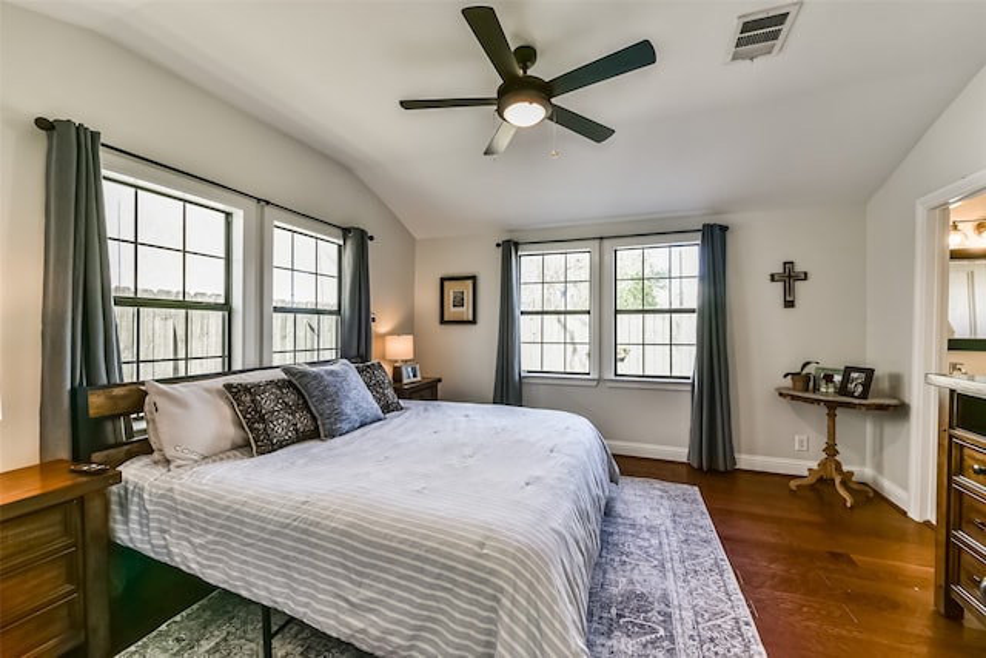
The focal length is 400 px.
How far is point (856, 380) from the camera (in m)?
3.17
